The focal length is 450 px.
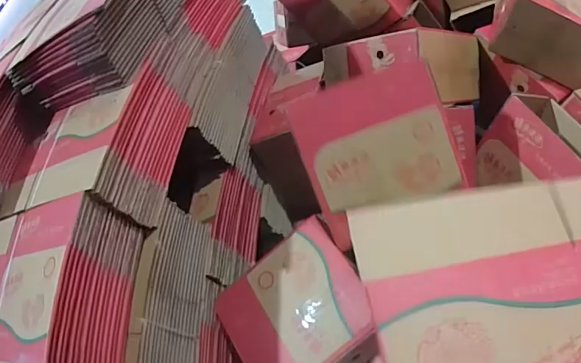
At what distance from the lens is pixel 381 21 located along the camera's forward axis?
48.37 inches

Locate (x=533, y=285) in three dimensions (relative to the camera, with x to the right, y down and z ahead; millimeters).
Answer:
(262, 112, 433)

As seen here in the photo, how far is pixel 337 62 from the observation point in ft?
3.527

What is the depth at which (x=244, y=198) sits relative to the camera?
3.750ft

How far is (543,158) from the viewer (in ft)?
2.577

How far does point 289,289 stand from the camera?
2.775ft

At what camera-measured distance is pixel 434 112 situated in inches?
29.46

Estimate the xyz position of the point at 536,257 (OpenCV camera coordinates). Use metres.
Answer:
(0.275, 0.083, 0.450)

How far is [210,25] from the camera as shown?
104.6 cm

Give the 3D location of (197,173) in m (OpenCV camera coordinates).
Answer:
(-0.221, -0.022, 1.049)

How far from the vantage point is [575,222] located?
1.512 feet

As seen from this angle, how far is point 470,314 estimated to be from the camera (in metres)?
0.425
